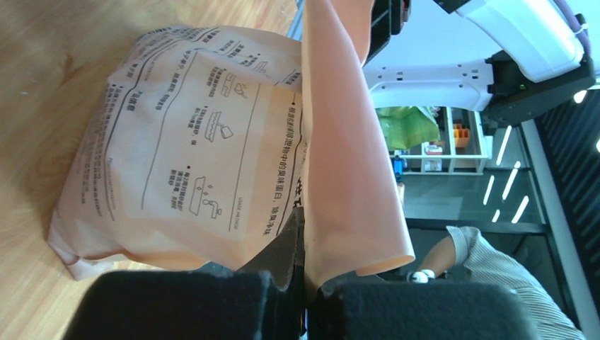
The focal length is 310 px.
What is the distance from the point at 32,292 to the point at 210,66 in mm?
193

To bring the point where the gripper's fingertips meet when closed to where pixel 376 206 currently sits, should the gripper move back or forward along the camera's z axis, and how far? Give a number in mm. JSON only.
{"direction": "back", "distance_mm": 73}

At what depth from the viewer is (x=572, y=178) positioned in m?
3.263

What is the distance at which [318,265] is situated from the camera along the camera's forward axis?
7.8 cm

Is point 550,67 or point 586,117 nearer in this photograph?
point 550,67

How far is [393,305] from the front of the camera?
0.031 metres

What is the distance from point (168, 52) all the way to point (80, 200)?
0.379ft

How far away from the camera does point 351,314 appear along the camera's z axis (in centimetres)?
3.1

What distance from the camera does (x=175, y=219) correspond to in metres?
0.178

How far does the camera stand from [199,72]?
206mm

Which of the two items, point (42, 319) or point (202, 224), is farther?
point (42, 319)

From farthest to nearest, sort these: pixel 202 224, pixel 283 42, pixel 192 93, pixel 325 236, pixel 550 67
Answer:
pixel 550 67 → pixel 283 42 → pixel 192 93 → pixel 202 224 → pixel 325 236

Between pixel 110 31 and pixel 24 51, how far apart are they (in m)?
0.070

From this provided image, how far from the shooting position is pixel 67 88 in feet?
0.730

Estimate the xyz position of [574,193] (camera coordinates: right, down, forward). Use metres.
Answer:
(2.889, 0.223, 3.249)

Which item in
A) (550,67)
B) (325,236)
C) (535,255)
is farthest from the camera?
(535,255)

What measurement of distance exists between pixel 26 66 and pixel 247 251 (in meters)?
0.192

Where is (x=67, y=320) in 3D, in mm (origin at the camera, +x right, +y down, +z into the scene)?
(-175, 108, 222)

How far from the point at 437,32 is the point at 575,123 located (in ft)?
11.863

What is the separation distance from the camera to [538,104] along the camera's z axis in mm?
405

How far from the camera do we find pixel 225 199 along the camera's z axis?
17.2 centimetres

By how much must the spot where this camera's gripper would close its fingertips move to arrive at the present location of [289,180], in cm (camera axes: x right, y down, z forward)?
(-0.7, -1.3, 2.1)

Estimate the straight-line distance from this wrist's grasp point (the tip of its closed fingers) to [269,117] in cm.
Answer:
6.7

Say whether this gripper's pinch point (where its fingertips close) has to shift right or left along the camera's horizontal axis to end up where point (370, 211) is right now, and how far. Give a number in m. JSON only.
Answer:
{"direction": "right", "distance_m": 0.018}

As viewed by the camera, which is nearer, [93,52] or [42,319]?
[42,319]

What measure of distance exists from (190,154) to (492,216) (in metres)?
4.319

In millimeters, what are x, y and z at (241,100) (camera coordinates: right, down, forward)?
(-40, -45, 192)
